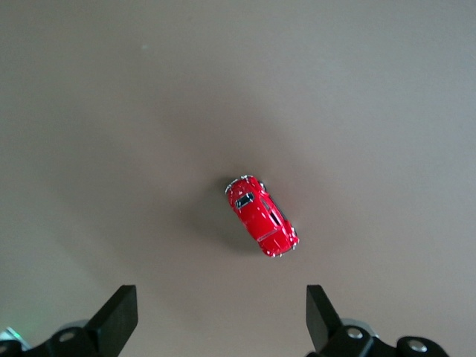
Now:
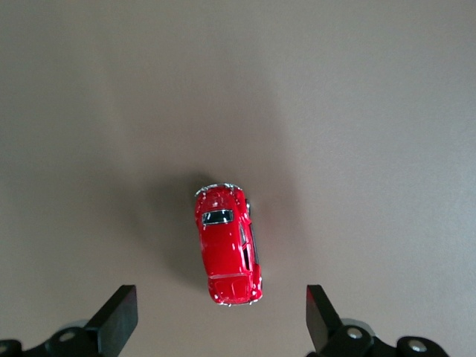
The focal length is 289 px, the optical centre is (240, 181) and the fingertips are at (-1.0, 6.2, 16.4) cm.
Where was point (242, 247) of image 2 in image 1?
[268, 212]
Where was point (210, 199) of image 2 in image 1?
[235, 191]
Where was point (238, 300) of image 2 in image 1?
[284, 249]
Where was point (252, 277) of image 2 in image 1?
[285, 229]
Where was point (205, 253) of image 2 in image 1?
[248, 227]
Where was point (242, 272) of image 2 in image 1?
[276, 229]
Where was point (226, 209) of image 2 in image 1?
[248, 192]
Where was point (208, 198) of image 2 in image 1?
[234, 191]
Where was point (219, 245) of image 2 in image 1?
[254, 218]
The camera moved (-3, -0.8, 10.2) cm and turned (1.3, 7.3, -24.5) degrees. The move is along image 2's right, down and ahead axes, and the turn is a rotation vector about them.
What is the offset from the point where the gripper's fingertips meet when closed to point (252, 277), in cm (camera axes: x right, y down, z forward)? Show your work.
Match in image 1: (285, 229)
Lens distortion: small
Without the rotation = (285, 229) rotated by (-1.3, -7.3, 24.5) degrees = (224, 242)
Disparity in y = 242 - 277 = -35 px
Pixels from centre = 242 - 181 = 61 px
Depth = (focal length × move down - pixels from centre × move ahead) / disparity = (289 × (-0.8) - 61 × 10.2) / (-35) = (-231.2 - 622.2) / (-35) = -853.4 / (-35) = 24.4 cm
Right of the camera = (x - centre x) × depth / focal length = (252 - 240) × 24.4 / 289 = 1.0 cm
Down from the camera = (y - centre y) × depth / focal length = (277 - 181) × 24.4 / 289 = 8.1 cm
Offset = (right, down, depth) - fingertips = (1.0, 8.1, 24.4) - (-1.0, 6.2, 16.4) = (2.0, 1.9, 8.0) cm
Between the fingers? no
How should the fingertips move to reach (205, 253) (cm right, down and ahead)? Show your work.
Match in image 1: (248, 227)
Lens distortion: small
Without the rotation = (248, 227) rotated by (-1.3, -7.3, 24.5) degrees = (191, 225)
Disparity in y = 225 - 253 = -28 px
Pixels from centre = 225 - 181 = 44 px
Depth = (focal length × move down - pixels from centre × move ahead) / disparity = (289 × (-0.8) - 44 × 10.2) / (-28) = (-231.2 - 448.8) / (-28) = -680 / (-28) = 24.3 cm
Right of the camera = (x - centre x) × depth / focal length = (205 - 240) × 24.3 / 289 = -2.9 cm
Down from the camera = (y - centre y) × depth / focal length = (253 - 181) × 24.3 / 289 = 6.1 cm
Offset = (right, down, depth) - fingertips = (-2.9, 6.1, 24.3) - (-1.0, 6.2, 16.4) = (-1.9, -0.1, 7.9) cm
Between the fingers? no
